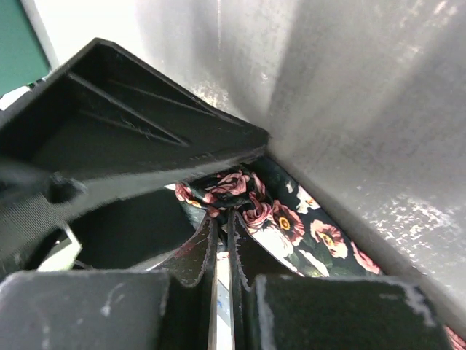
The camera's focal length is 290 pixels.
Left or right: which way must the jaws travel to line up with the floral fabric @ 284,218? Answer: Right
